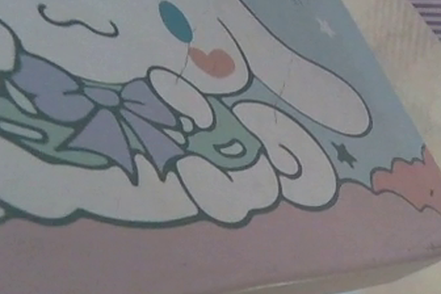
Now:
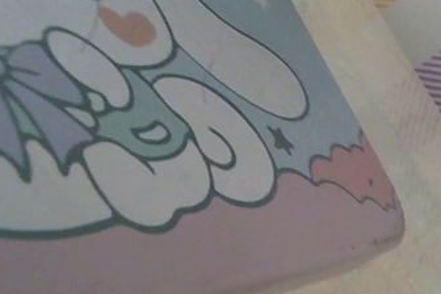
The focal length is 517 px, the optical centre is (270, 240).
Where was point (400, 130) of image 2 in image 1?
[378, 53]
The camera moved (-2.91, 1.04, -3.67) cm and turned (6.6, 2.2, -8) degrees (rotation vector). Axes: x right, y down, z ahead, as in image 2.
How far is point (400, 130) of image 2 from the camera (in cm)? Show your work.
Same point in image 1: (378, 53)
Lens distortion: small
With the camera's turn undone = (378, 53) rotated by (-6.6, -2.2, 8) degrees = (374, 134)
Shift in x = 374 − 400 = -26 px
Pixels from centre = 374 − 270 = 104 px
Depth = (focal length × move right − pixels from centre × move ahead) ÷ shift = (517 × (-2.91) − 104 × (-3.67)) ÷ (-26) = (-1504.47 − (-381.68)) ÷ (-26) = -1122.79 ÷ (-26) = 43.2 cm
